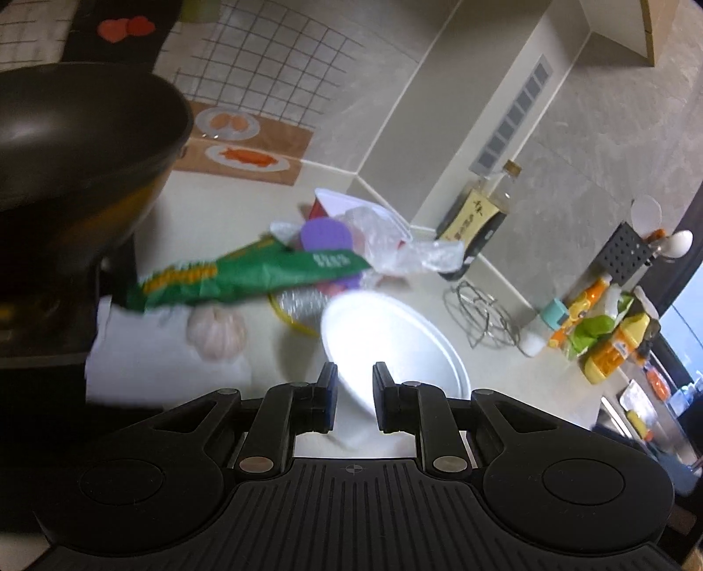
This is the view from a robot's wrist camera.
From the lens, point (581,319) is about 68 centimetres away.
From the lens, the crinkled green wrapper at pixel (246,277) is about 29 centimetres away.
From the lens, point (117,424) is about 17 centimetres away.
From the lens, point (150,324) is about 23 centimetres away.
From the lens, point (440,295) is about 59 centimetres away.
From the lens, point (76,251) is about 13 centimetres away.
